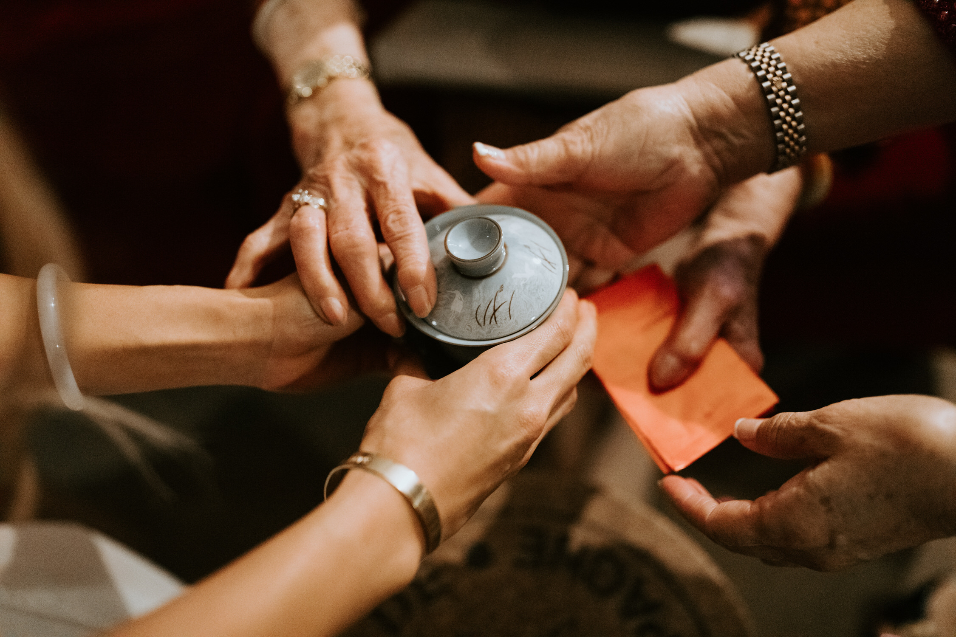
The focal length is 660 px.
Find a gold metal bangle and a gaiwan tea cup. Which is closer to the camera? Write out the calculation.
Gold metal bangle: pixel (402, 486), depth ≈ 33.0 cm
Gaiwan tea cup: pixel (487, 280), depth ≈ 37.9 cm
Depths: 33.0 < 37.9
Closer: gold metal bangle
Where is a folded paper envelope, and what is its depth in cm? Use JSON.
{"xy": [683, 403], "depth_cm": 42.5}
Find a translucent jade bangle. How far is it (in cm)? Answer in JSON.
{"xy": [55, 334], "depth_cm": 38.6}
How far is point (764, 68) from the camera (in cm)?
43.5
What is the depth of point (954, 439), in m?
0.307
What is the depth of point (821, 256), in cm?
59.9
